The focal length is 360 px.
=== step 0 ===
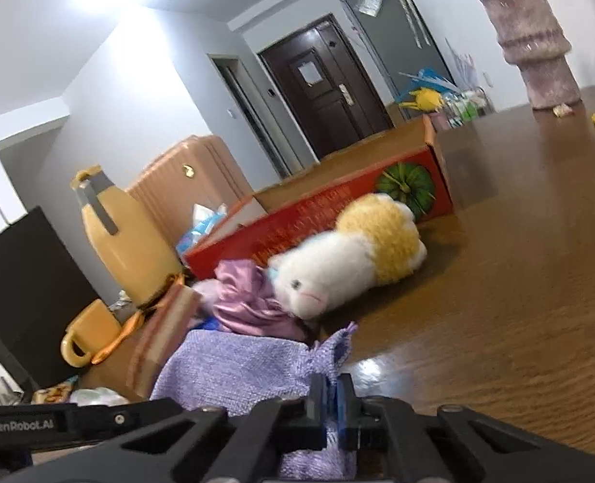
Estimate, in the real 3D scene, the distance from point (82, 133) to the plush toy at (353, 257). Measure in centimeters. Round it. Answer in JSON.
{"value_cm": 395}
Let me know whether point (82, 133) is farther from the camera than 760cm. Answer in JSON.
{"value": false}
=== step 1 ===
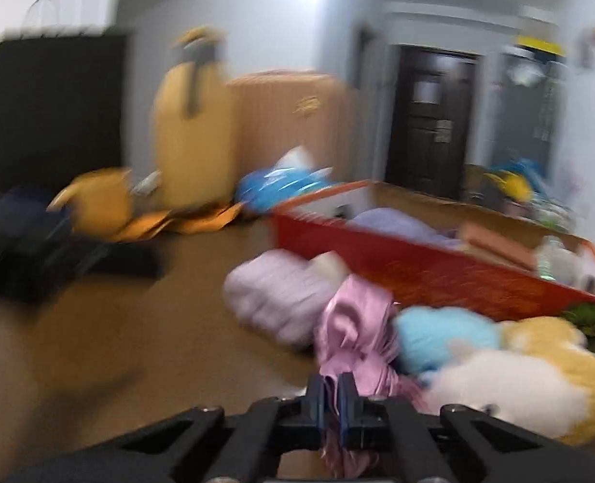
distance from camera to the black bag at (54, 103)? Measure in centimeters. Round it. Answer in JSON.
{"value_cm": 42}
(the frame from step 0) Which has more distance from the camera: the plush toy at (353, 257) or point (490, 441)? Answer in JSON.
{"value": "plush toy at (353, 257)"}
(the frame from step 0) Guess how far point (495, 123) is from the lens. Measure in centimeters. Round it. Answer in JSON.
{"value_cm": 56}
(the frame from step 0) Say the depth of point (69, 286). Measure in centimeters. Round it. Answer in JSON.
{"value_cm": 64}
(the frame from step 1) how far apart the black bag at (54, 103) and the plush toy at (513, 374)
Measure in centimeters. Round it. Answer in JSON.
{"value_cm": 62}
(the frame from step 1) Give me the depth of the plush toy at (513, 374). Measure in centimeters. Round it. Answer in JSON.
{"value_cm": 14}
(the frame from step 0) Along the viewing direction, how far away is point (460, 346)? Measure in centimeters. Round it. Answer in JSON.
{"value_cm": 17}
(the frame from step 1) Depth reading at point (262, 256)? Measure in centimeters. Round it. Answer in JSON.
{"value_cm": 31}
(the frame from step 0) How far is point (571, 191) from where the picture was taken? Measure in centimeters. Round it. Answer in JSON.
{"value_cm": 24}
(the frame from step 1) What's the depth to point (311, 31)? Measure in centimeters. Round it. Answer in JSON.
{"value_cm": 260}
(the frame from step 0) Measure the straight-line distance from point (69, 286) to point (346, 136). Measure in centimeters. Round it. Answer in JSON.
{"value_cm": 459}
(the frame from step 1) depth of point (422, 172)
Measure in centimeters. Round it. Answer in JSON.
{"value_cm": 459}
